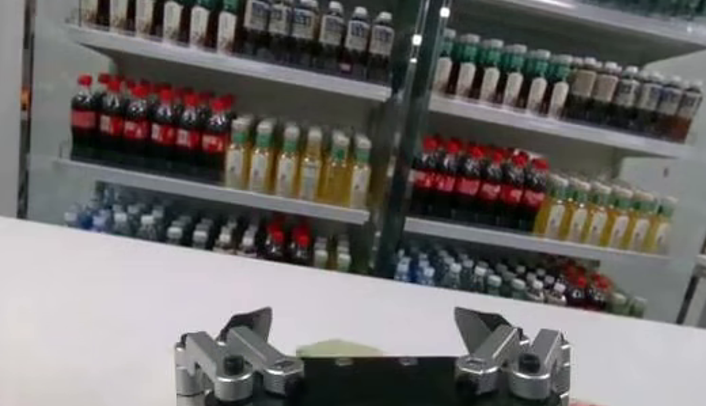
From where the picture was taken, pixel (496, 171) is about 1.37 m away.
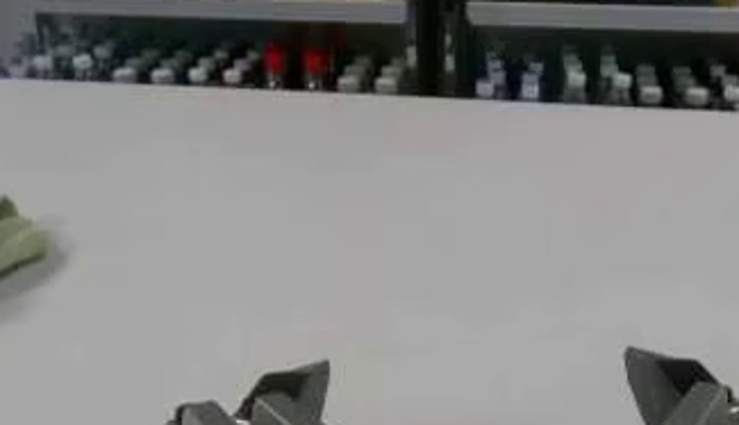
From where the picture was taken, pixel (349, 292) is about 0.39 m away.
